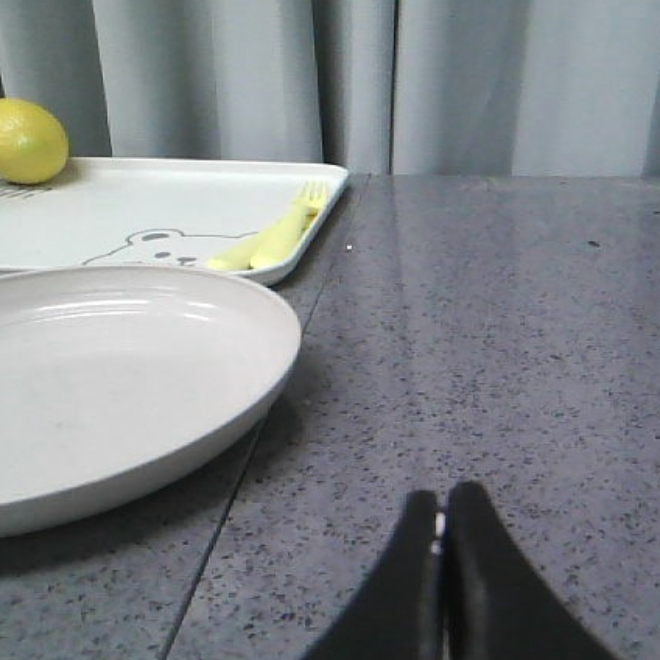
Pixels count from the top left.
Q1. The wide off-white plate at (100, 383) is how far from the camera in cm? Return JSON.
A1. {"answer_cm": 32.7}

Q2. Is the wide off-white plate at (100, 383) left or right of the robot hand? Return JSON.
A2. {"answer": "left"}

